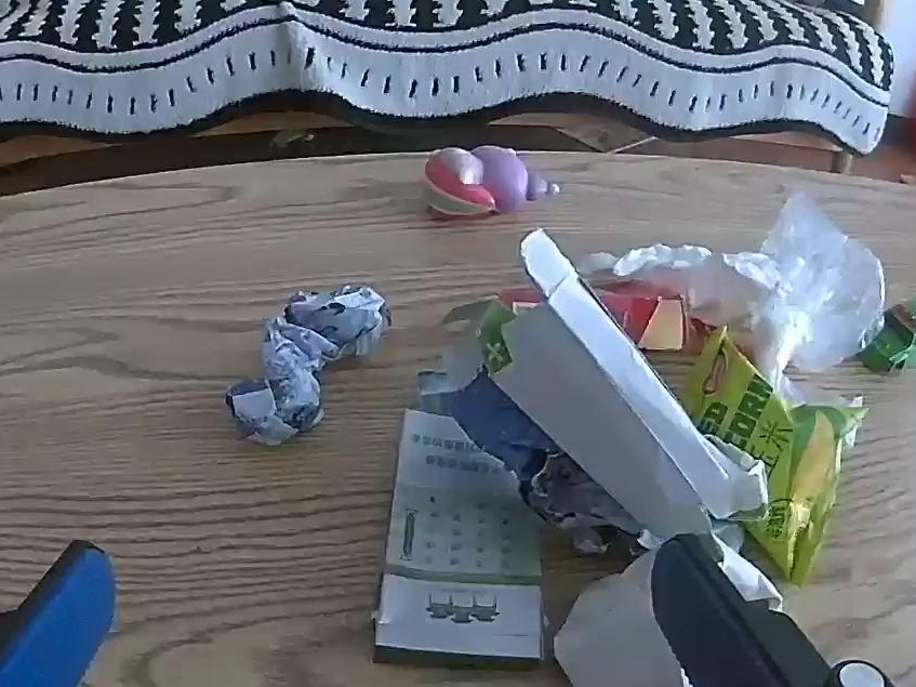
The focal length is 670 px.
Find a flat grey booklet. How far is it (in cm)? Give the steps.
Location: (461, 553)
Opposite edges: (387, 534), (541, 539)
Size in the image = sqrt((541 - 387)**2 + (539 - 534)**2) = 154 px
Actual size ~ 5.6 cm
Depth = focal length * actual size / size in the image = 670 * 5.6 / 154 = 24.4 cm
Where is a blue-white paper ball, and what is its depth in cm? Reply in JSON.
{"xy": [307, 358], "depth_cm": 29.4}
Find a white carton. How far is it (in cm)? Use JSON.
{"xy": [600, 400], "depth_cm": 18.8}
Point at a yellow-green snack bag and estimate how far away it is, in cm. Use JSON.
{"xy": [788, 449], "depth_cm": 21.0}
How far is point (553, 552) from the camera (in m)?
0.238
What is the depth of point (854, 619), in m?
0.203
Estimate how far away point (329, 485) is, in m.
0.267
